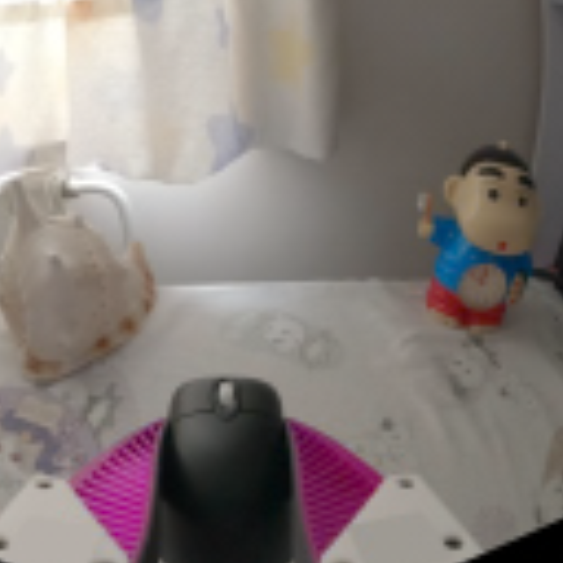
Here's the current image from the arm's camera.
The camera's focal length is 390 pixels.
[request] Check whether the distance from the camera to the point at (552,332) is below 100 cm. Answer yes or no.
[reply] Yes.
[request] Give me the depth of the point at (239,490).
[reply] 10.9 cm.
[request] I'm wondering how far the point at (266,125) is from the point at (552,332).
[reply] 56.5 cm.
